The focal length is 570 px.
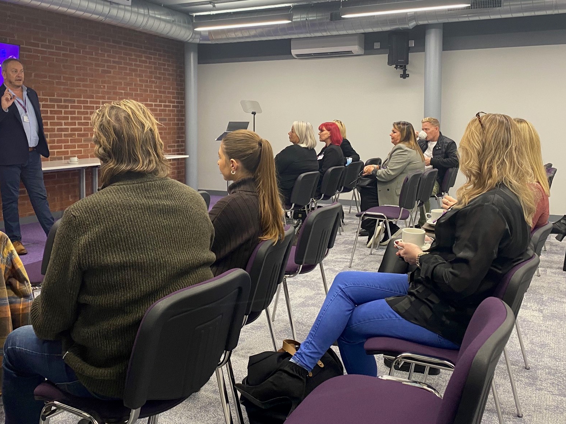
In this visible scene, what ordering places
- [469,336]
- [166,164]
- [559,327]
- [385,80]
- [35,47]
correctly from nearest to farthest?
[469,336], [166,164], [559,327], [35,47], [385,80]

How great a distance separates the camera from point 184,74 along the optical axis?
365 inches

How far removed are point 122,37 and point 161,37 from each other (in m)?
0.83

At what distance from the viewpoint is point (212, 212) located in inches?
86.7

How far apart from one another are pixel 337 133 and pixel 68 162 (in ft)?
10.3

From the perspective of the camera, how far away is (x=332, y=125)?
6.40m

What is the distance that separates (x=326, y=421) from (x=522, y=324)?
8.13ft

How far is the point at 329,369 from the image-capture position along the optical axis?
7.25 feet

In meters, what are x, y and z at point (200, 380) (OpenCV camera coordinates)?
(-0.23, 0.47, 1.60)

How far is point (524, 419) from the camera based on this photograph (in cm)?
233

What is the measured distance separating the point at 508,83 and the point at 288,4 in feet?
10.2

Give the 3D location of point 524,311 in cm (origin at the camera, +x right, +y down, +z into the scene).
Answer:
(158, 65, 372)

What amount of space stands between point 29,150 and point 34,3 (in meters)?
1.74

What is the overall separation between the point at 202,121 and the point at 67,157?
2.95 meters

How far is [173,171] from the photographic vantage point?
9.03 meters

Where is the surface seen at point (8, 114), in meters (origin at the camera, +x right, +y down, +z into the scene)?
(-2.40, -0.86, 4.95)

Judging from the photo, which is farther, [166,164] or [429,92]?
[429,92]

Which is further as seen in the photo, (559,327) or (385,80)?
(385,80)

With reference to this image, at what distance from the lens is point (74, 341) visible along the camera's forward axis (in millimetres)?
1545

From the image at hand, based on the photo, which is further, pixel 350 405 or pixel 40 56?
pixel 40 56

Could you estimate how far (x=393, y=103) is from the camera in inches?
320

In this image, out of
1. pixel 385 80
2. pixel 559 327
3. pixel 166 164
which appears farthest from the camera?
pixel 385 80

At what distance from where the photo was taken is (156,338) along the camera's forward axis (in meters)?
1.37
